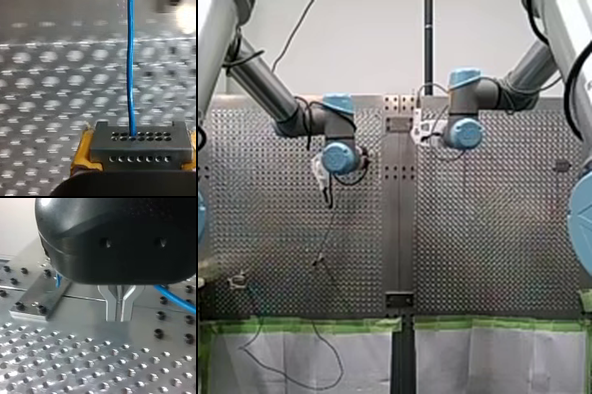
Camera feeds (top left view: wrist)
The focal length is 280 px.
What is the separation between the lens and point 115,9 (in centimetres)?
21.9

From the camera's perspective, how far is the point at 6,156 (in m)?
0.255

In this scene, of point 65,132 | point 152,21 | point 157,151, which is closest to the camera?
point 157,151

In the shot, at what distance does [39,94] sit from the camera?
239 mm

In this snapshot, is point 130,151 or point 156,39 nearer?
point 130,151

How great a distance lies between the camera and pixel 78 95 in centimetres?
24.0

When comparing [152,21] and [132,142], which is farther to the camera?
[152,21]

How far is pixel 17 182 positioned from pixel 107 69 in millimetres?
129

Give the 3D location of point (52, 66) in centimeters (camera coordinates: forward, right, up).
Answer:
(23.2, -3.6, 2.5)

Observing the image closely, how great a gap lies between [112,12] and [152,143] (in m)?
0.135

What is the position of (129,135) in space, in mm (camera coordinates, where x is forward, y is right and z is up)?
(122, 14, -16)

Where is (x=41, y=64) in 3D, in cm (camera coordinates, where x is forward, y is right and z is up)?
(23.1, -4.3, 2.6)

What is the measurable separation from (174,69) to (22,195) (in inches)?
6.94

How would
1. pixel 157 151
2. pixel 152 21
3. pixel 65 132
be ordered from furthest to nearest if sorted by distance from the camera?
pixel 65 132 → pixel 152 21 → pixel 157 151

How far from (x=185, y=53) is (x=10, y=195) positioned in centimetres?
19.8

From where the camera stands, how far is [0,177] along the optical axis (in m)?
0.261

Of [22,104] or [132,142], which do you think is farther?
[22,104]

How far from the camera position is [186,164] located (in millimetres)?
111

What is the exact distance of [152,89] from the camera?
0.239 metres

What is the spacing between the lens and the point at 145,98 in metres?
0.241

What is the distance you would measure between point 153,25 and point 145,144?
0.442ft

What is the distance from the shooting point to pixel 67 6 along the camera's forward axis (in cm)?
21.8

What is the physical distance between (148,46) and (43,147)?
0.124 metres
